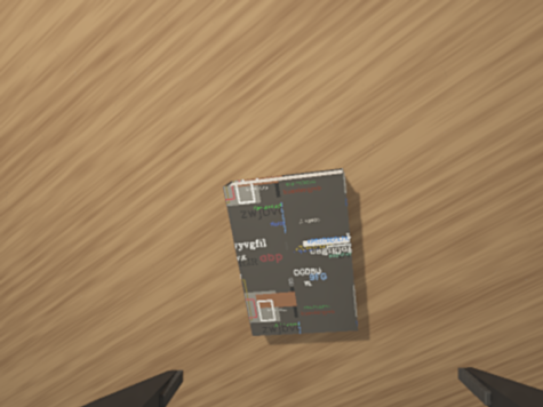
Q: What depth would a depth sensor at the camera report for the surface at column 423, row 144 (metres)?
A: 0.313m
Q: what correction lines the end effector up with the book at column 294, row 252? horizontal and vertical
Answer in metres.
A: Left: 0.010m; up: 0.029m
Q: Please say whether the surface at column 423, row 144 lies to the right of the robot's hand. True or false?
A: True
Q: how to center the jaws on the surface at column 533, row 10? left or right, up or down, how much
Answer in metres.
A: Right: 0.189m; up: 0.236m
